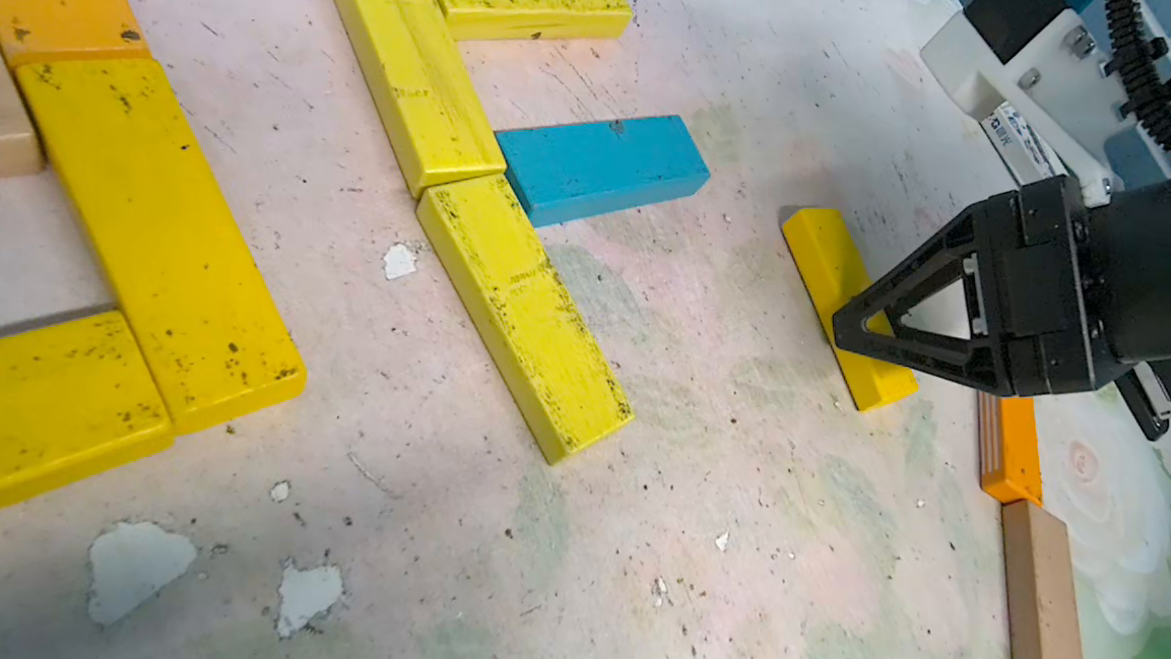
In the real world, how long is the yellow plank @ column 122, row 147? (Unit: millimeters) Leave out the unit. 91
